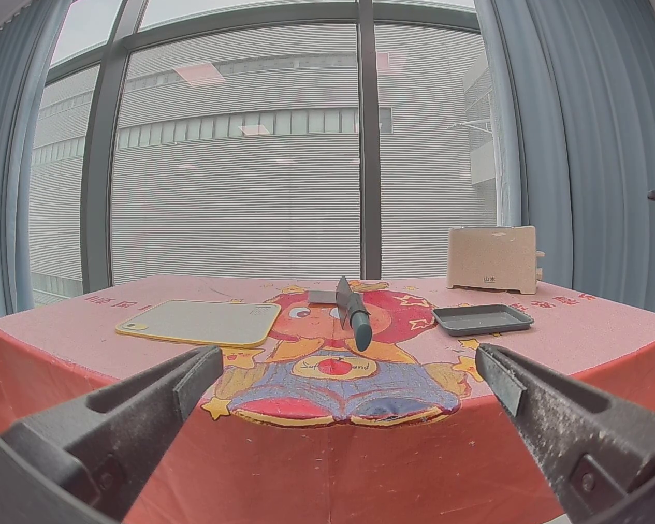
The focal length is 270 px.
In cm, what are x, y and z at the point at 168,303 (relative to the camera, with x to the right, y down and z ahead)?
(-33.9, 9.6, 53.7)

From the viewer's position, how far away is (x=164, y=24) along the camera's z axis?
1.049 meters

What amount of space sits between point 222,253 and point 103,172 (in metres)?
0.872

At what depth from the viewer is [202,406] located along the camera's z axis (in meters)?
0.237

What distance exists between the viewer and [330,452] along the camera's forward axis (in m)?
0.230

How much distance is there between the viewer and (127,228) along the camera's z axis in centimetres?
130.8

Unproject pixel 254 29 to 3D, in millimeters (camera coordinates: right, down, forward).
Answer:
(-414, -1216, 1084)

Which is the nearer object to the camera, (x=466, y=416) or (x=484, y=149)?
(x=466, y=416)

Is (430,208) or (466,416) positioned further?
(430,208)

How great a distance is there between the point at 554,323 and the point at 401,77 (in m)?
1.196

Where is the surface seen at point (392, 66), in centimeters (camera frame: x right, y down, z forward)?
(30.8, -92.5, 104.5)

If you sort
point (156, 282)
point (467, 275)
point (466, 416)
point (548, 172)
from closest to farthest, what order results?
point (466, 416) → point (467, 275) → point (156, 282) → point (548, 172)

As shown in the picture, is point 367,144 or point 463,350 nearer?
point 463,350

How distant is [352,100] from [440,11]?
716 millimetres

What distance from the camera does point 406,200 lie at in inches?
44.86

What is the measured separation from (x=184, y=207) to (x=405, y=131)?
1.144 m

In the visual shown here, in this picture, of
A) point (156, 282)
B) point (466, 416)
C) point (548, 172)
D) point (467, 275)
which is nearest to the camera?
point (466, 416)

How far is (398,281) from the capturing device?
784 millimetres

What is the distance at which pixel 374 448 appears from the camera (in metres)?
0.229

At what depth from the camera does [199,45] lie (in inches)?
43.86

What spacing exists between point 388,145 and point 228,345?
1.058 m

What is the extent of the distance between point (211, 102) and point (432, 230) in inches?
49.90

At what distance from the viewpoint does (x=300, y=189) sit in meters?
1.206
